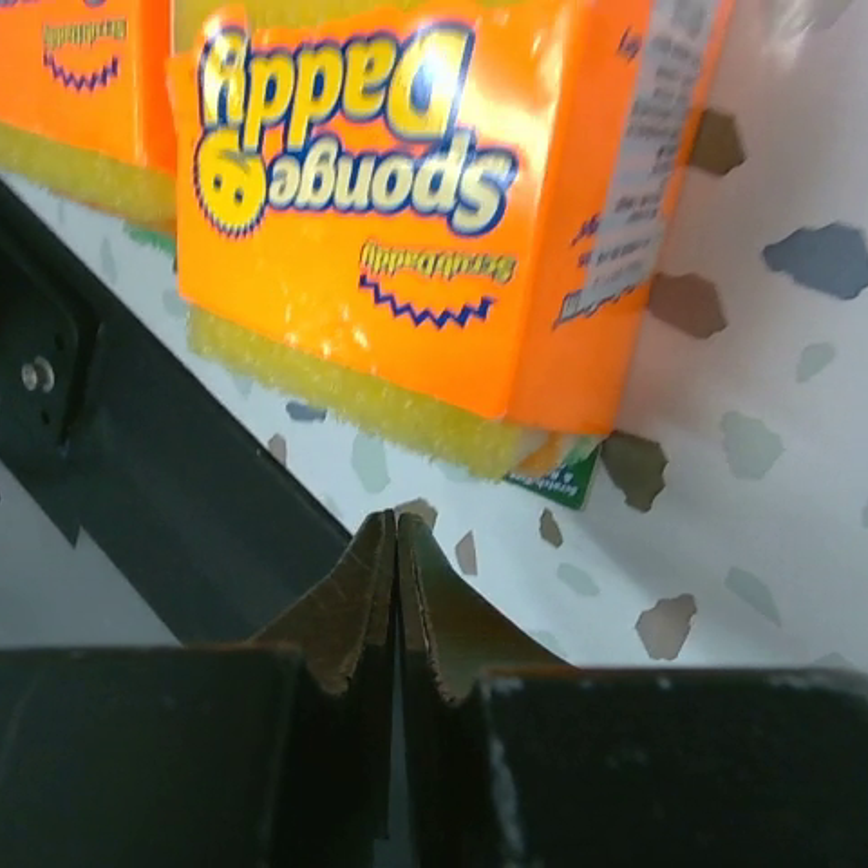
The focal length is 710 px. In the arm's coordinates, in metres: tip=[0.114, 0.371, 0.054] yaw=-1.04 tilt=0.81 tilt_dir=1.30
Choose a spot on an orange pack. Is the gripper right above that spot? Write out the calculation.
Orange pack: at (427, 190)
Where the gripper would land: (498, 470)
Error right in the picture ≈ 0.025 m (measured parallel to the ground, though from here the point appears left of the landing spot)
Error up in the picture ≈ 0.066 m
Picture right, in the arm's axes = (cos(yaw), sin(yaw)) = (cos(-1.04), sin(-1.04)) = (0.506, -0.862)
Picture up, in the arm's axes = (-sin(yaw), cos(yaw)) = (0.862, 0.506)
Move = error right * picture right + error up * picture up = 0.025 * (0.506, -0.862) + 0.066 * (0.862, 0.506) = (0.070, 0.012) m
Goal = tip + move = (0.114, 0.371) + (0.070, 0.012) = (0.184, 0.383) m
Distance to move = sqrt(0.070^2 + 0.012^2) = 0.071 m
Lined up (within 0.02 m)? 0.071 >= 0.02, so no
